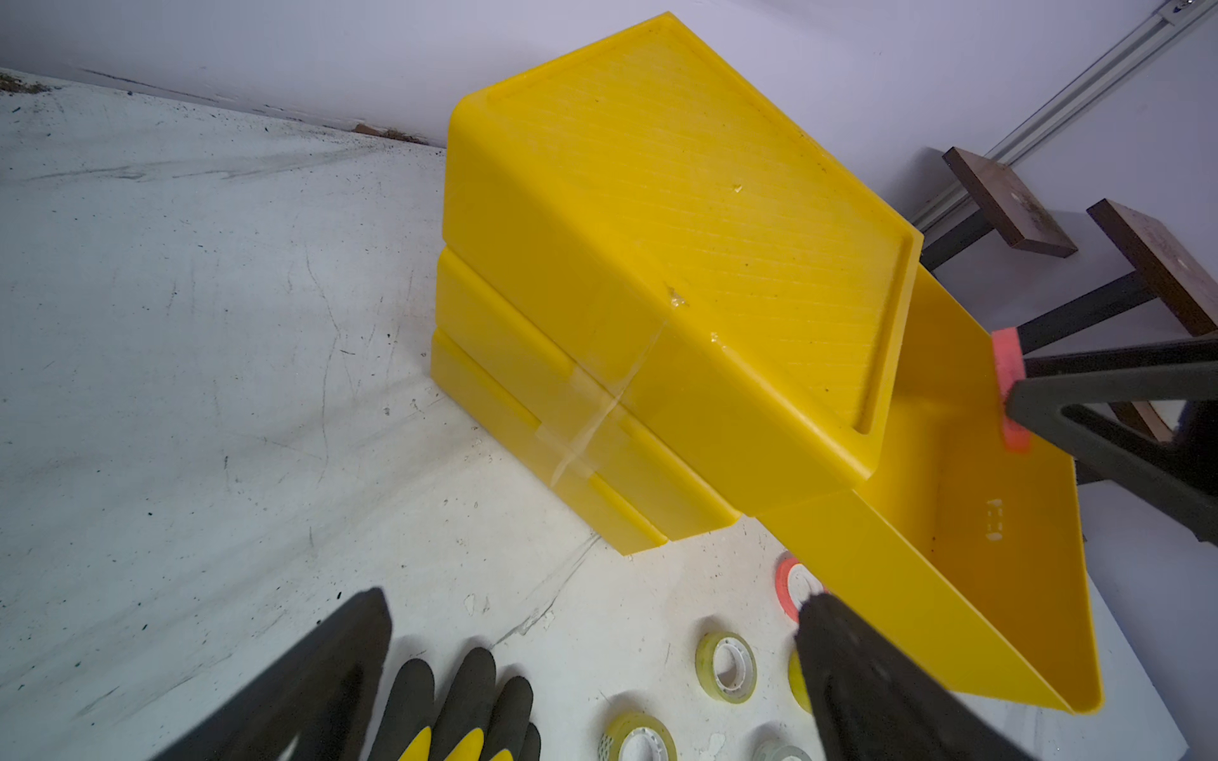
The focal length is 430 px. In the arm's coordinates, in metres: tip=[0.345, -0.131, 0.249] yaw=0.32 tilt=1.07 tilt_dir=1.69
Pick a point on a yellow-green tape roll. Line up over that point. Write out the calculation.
Yellow-green tape roll: pixel (729, 677)
Going straight down, the gripper lands at: (475, 648)
Error right in the image ≈ 0.193 m
Error up in the image ≈ -0.015 m
Image right, in the arm's axes = (cos(yaw), sin(yaw)) = (cos(0.32), sin(0.32)) = (0.949, 0.315)
Image up, in the arm's axes = (-sin(yaw), cos(yaw)) = (-0.315, 0.949)
Move = error right * image right + error up * image up = 0.193 * (0.949, 0.315) + (-0.015) * (-0.315, 0.949) = (0.188, 0.047) m
New position = tip + move = (0.345, -0.131) + (0.188, 0.047) = (0.533, -0.084) m
Length of the move = sqrt(0.188^2 + 0.047^2) = 0.194 m
Lined up to begin with (within 0.02 m)? 0.194 >= 0.02, so no
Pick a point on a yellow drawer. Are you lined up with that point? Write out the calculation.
Yellow drawer: pixel (649, 210)
Going straight down, the gripper lands at: (475, 648)
Error right in the image ≈ 0.022 m
Error up in the image ≈ 0.141 m
Image right, in the arm's axes = (cos(yaw), sin(yaw)) = (cos(0.32), sin(0.32)) = (0.949, 0.315)
Image up, in the arm's axes = (-sin(yaw), cos(yaw)) = (-0.315, 0.949)
Move = error right * image right + error up * image up = 0.022 * (0.949, 0.315) + 0.141 * (-0.315, 0.949) = (-0.024, 0.141) m
New position = tip + move = (0.345, -0.131) + (-0.024, 0.141) = (0.321, 0.010) m
Length of the move = sqrt((-0.024)^2 + 0.141^2) = 0.143 m
Lined up (within 0.02 m)? 0.143 >= 0.02, so no
